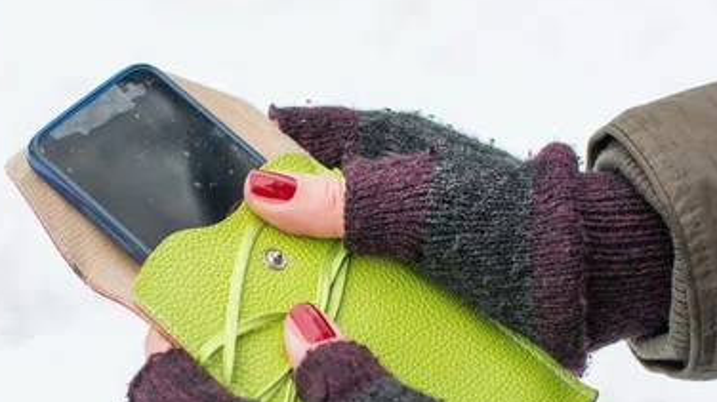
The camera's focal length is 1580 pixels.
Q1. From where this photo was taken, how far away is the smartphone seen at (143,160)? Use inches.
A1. 23.7 in.

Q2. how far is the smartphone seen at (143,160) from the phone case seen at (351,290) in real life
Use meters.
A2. 0.094 m.

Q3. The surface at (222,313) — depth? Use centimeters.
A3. 57.0 cm.

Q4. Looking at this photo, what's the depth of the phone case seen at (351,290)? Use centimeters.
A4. 58.4 cm.

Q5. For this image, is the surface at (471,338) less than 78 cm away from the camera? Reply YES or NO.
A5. YES.

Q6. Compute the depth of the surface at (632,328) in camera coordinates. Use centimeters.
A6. 59.8 cm.

